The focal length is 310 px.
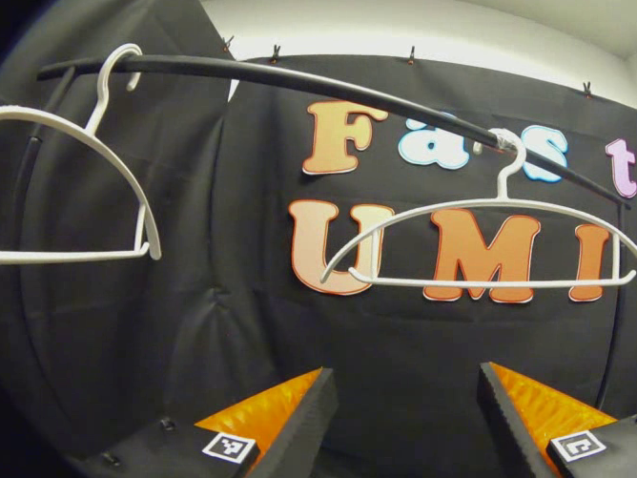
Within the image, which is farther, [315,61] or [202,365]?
[315,61]

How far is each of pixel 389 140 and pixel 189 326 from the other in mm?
946

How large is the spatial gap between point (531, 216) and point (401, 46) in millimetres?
1169

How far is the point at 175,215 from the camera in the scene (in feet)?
2.862

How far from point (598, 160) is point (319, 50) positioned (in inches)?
55.91

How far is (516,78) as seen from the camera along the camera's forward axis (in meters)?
0.879

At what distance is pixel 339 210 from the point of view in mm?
989

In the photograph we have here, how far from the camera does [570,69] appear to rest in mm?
1112

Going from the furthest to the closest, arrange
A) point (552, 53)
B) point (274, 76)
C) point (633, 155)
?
point (552, 53), point (633, 155), point (274, 76)

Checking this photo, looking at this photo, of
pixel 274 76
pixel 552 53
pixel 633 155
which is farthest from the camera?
pixel 552 53

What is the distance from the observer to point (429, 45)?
121.6 cm

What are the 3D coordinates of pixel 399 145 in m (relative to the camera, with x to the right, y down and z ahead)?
(0.259, -0.361, 0.960)

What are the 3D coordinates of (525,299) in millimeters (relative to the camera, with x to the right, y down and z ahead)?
(617, 219, 755)

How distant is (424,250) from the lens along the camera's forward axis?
87.8 cm

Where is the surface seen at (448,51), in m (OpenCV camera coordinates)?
(0.594, -1.117, 1.201)

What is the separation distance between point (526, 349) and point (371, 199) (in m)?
0.753

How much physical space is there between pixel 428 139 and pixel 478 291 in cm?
59.8

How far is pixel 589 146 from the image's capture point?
2.604 feet

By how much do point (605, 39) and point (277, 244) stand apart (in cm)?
271.8

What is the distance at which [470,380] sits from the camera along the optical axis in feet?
2.493

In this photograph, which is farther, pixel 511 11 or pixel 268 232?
pixel 511 11

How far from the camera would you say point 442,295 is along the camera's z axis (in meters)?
0.824

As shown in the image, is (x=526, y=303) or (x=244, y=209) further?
(x=244, y=209)
